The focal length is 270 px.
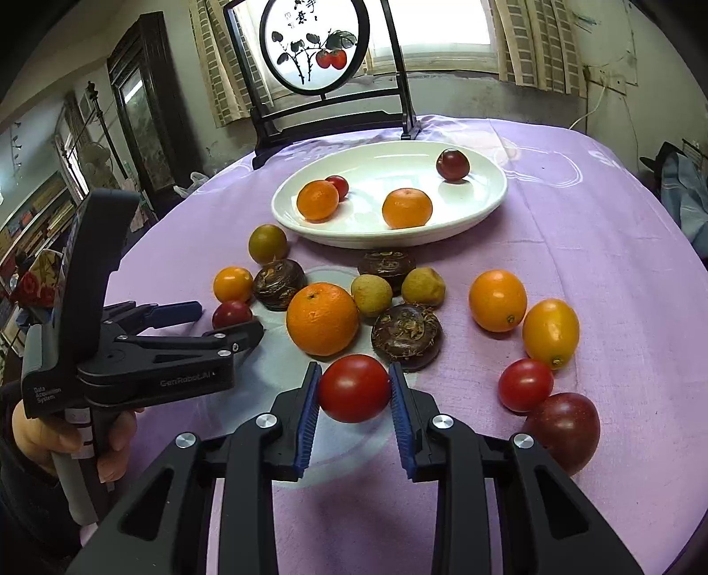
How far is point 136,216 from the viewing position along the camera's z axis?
1.385 meters

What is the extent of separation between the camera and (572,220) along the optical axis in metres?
0.204

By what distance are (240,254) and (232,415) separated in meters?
0.186

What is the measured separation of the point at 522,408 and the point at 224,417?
0.175m

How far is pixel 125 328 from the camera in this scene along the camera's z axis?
14.1 cm

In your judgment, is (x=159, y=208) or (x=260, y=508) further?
(x=159, y=208)

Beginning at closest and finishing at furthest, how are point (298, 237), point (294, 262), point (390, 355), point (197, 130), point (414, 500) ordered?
point (414, 500) → point (390, 355) → point (294, 262) → point (298, 237) → point (197, 130)

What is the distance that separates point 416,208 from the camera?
0.206 m

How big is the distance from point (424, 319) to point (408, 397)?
0.067 metres

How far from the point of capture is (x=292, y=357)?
176mm

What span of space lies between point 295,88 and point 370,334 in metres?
0.584

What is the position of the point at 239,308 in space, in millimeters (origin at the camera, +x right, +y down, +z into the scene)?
(-84, 6, 185)

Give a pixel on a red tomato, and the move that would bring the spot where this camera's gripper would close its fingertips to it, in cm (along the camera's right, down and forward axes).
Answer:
(355, 388), offset (-0.1, -0.2, -2.6)

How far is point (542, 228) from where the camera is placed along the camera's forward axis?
0.209 m

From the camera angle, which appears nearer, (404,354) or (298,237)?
(404,354)

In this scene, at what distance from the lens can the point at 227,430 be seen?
0.145 metres

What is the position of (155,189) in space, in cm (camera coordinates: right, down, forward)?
(-137.3, -76.6, 139.0)

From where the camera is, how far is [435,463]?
64 mm

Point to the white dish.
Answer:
(495, 194)
